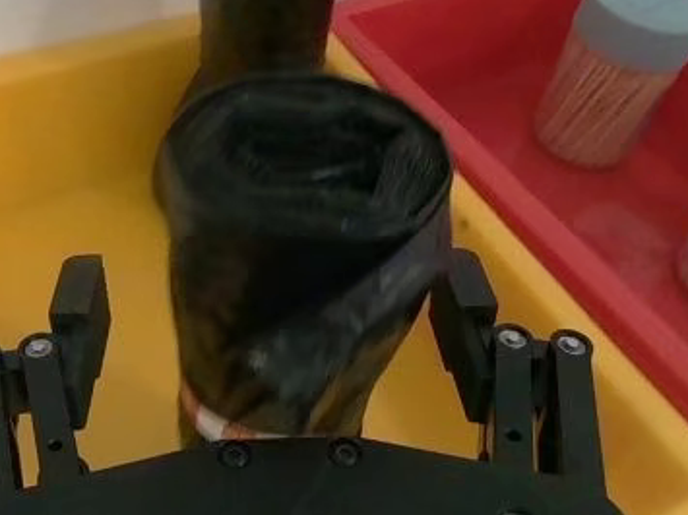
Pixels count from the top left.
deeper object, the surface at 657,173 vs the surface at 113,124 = The surface at 657,173
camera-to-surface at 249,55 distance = 242 millimeters
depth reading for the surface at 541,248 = 254 millimeters
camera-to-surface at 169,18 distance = 302 millimeters
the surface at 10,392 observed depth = 139 millimeters
